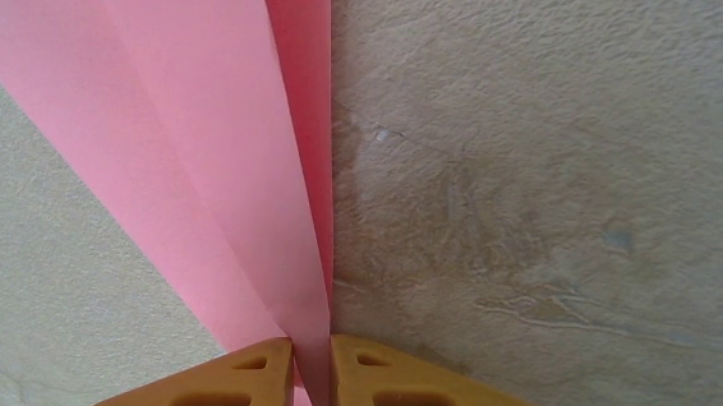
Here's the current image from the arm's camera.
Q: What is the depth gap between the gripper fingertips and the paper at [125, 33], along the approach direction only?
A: About 2.0cm.
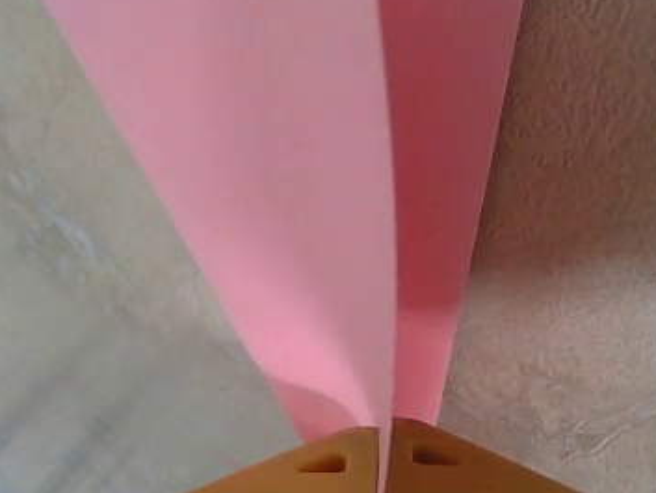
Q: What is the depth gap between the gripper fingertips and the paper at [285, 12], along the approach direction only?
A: About 1.8cm.
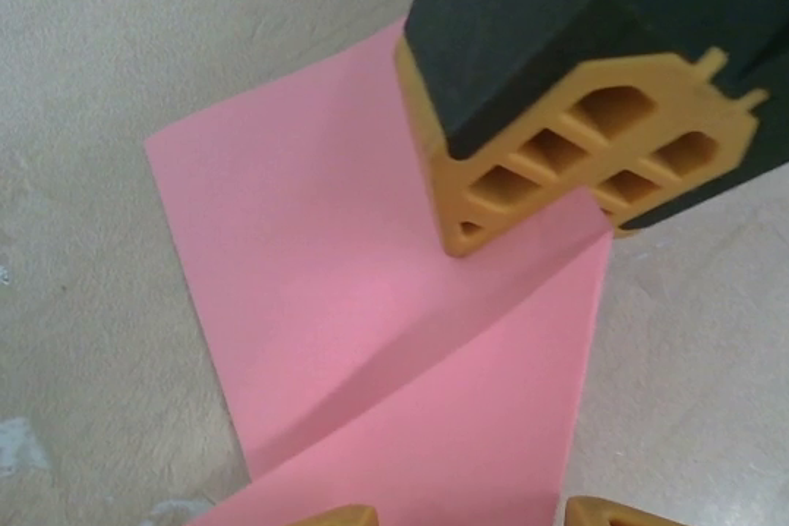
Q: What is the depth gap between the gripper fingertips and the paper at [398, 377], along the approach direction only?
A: About 5.0cm.
